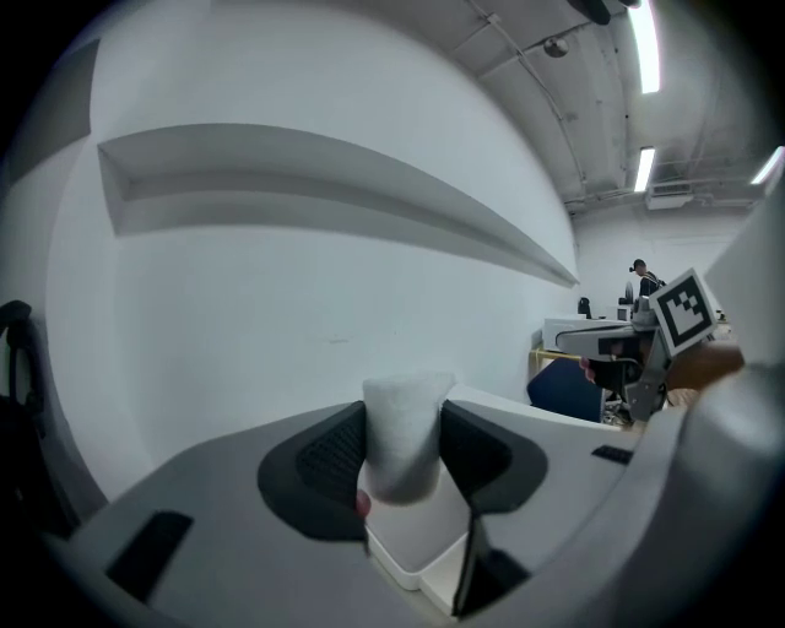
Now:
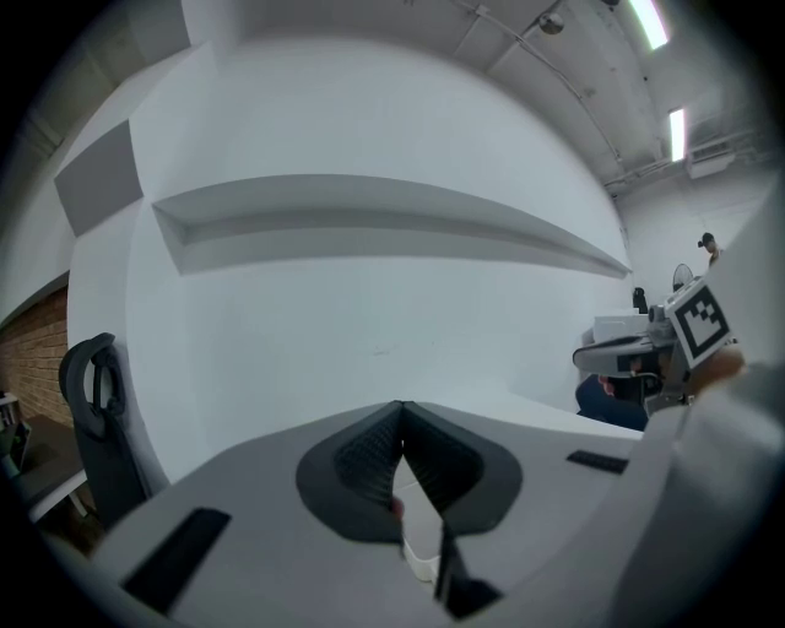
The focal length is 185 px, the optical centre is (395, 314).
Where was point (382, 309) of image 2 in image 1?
[342, 292]
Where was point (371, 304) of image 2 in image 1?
[330, 286]
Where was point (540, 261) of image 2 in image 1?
[501, 264]
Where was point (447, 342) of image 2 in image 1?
[408, 334]
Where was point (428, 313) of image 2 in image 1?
[391, 301]
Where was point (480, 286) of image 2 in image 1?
[444, 279]
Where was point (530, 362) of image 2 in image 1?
[485, 358]
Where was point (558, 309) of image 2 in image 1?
[513, 310]
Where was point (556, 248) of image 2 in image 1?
[516, 254]
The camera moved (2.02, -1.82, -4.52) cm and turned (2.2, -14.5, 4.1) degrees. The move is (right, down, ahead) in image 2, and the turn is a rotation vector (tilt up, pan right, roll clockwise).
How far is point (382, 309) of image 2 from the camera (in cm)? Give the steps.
In image 1: (342, 292)
Lens distortion: small
Corrected for the turn = (342, 292) rotated by (-2.2, 14.5, -4.1) degrees = (389, 302)
Shift in x = 389 − 382 = 7 px, too small to triangulate
Estimated depth ≈ 53.2 cm
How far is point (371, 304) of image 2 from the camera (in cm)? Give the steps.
In image 1: (330, 286)
Lens distortion: small
Corrected for the turn = (330, 286) rotated by (-2.2, 14.5, -4.1) degrees = (378, 297)
Shift in x = 378 − 371 = 7 px, too small to triangulate
Estimated depth ≈ 52.2 cm
